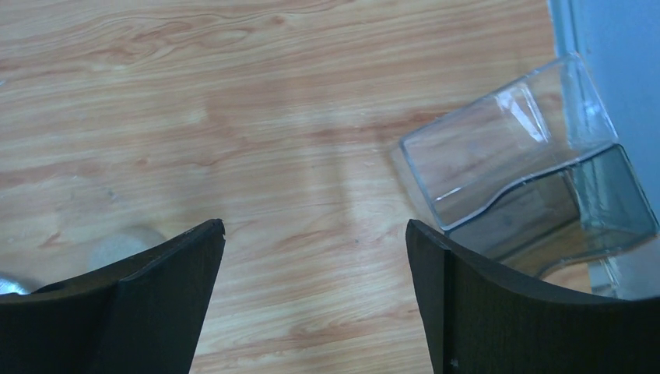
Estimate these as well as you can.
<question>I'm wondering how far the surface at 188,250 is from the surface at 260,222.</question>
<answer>20.5 centimeters</answer>
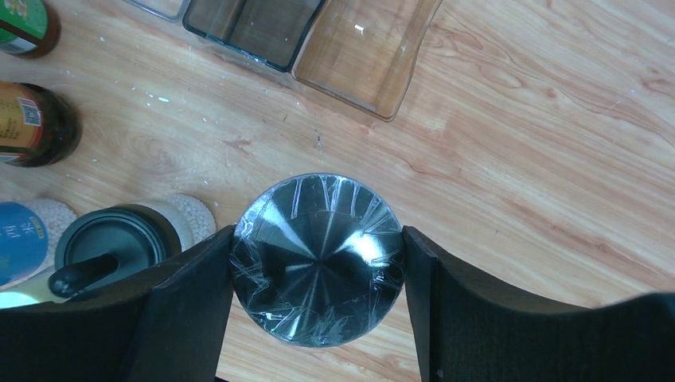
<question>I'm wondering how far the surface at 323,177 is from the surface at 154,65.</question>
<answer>24.1 centimeters</answer>
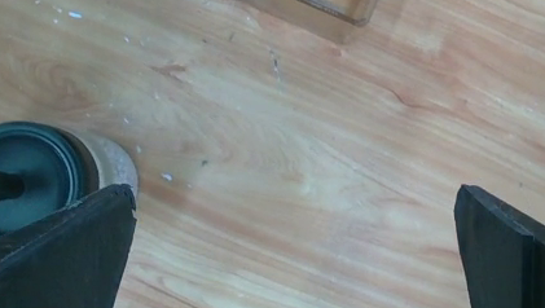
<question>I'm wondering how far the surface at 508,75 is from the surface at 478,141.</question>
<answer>5.2 centimeters</answer>
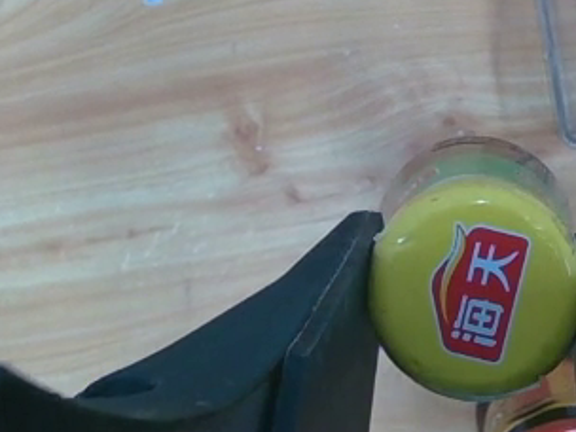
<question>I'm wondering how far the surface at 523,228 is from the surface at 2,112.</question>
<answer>34.4 centimeters</answer>
